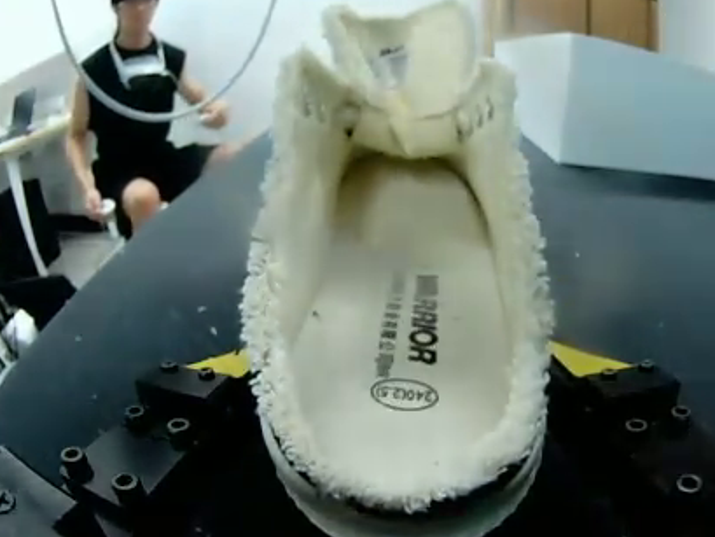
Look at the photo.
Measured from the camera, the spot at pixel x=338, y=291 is thirteen centimetres away.
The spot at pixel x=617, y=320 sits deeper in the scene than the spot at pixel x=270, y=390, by six centimetres.
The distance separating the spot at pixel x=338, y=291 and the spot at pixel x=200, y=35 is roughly one hundred eighty-three centimetres.
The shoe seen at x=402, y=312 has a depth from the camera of twelve centimetres.
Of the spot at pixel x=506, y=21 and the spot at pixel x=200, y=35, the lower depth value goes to the spot at pixel x=506, y=21.
